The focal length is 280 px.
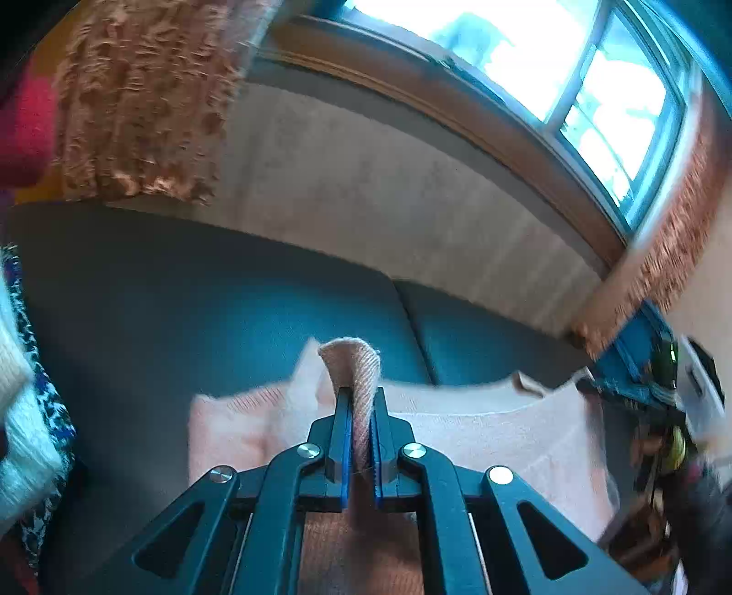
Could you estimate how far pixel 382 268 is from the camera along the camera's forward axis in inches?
30.84

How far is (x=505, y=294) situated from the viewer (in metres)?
0.869

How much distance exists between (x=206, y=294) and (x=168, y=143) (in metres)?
0.324

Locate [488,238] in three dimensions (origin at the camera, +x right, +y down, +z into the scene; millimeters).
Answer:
(379, -223, 732)

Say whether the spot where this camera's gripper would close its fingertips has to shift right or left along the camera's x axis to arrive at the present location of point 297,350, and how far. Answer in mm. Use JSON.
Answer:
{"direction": "left", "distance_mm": 71}

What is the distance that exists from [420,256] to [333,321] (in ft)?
1.560

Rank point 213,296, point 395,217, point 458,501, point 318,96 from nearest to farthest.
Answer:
point 458,501 → point 213,296 → point 318,96 → point 395,217

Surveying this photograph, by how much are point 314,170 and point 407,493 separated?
2.171ft

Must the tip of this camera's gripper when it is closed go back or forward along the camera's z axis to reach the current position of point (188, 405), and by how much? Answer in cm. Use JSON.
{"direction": "forward", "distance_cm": 8.4}

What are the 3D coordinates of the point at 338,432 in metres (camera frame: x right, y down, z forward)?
(-0.007, 0.038, 0.085)

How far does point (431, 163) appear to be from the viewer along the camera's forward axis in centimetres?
59.5

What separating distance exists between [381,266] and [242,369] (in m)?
0.577

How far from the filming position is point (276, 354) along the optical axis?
0.985ft

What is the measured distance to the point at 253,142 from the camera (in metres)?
0.509

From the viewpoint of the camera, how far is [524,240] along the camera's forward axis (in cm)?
73.6

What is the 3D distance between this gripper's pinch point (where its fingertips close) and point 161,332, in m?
0.254

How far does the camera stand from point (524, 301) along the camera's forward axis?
0.891 meters

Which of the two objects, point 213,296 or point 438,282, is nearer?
point 213,296

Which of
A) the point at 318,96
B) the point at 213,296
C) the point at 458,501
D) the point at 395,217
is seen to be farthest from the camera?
the point at 395,217

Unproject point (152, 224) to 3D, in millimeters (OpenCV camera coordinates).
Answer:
(-361, -160, 374)

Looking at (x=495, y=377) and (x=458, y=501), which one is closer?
(x=458, y=501)

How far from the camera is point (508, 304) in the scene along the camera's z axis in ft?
2.937

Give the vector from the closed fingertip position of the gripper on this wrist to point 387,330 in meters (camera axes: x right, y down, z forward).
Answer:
(0.043, -0.013, 0.278)

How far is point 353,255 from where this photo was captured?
0.752m

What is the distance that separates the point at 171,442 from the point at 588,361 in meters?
1.202

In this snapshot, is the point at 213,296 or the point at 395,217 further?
the point at 395,217

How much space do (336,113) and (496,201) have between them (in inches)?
18.62
